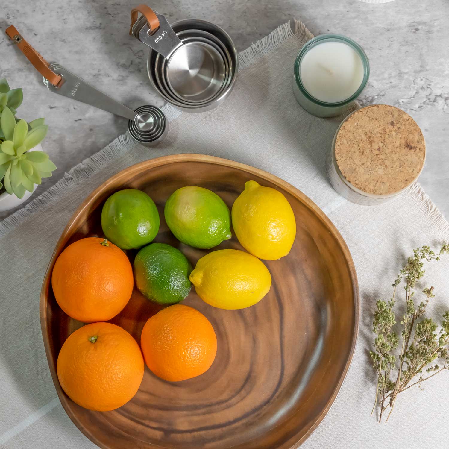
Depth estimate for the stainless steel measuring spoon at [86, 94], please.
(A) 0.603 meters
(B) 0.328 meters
(A) 0.603 meters
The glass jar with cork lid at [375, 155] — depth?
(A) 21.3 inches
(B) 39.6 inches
(A) 21.3 inches
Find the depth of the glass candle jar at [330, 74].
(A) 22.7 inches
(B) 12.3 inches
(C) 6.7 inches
(A) 22.7 inches
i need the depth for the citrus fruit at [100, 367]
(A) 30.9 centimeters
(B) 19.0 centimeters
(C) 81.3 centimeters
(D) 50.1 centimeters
(D) 50.1 centimeters
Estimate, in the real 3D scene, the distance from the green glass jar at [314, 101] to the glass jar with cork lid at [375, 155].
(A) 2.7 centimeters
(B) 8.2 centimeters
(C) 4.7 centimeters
(B) 8.2 centimeters
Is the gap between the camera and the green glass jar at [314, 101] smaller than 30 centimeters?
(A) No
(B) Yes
(A) No
